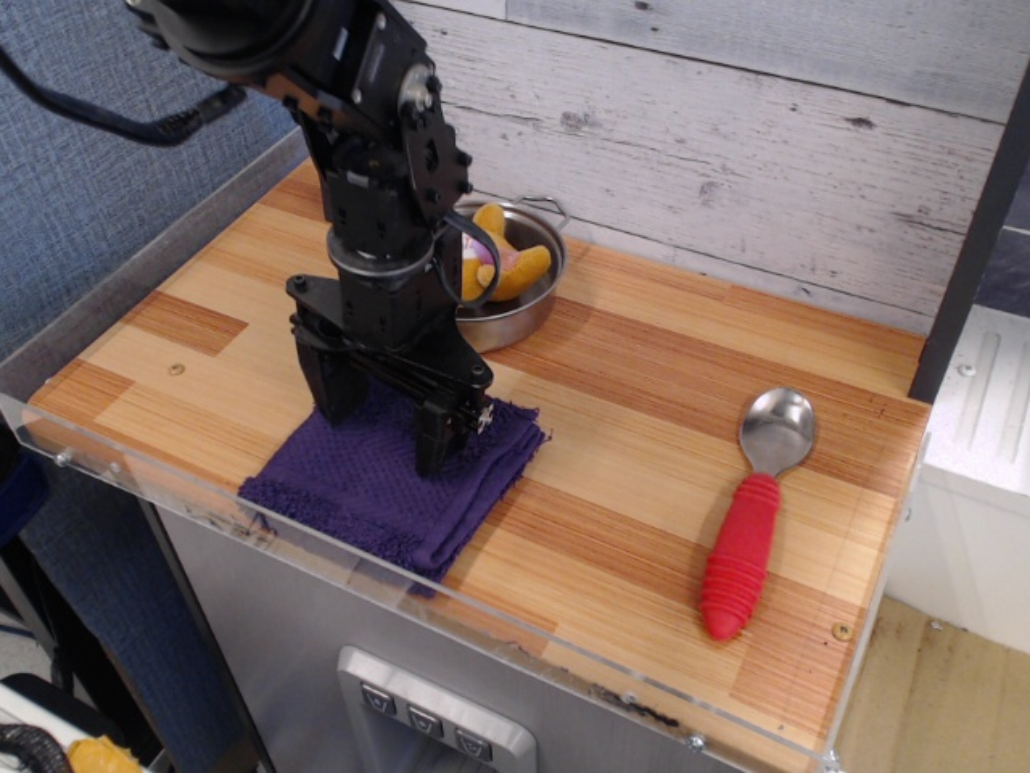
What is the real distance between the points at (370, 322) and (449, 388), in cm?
4.0
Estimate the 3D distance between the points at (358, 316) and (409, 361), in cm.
2.7
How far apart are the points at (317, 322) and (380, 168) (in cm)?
9.8
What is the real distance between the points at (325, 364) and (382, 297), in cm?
6.4
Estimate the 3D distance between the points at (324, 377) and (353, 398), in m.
0.031
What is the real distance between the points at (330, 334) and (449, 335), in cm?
5.8
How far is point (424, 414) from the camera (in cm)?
39.3
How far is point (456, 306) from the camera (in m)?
0.407
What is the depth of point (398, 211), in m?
0.341
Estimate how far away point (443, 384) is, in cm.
39.1
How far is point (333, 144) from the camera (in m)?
0.351
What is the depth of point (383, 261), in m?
0.355
